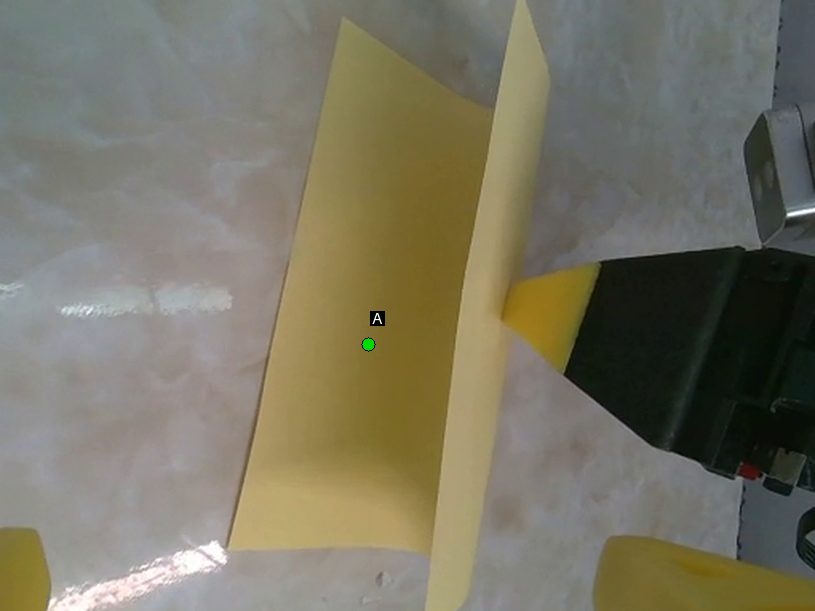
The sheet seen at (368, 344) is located 15.6 cm from the end effector's fingertips.
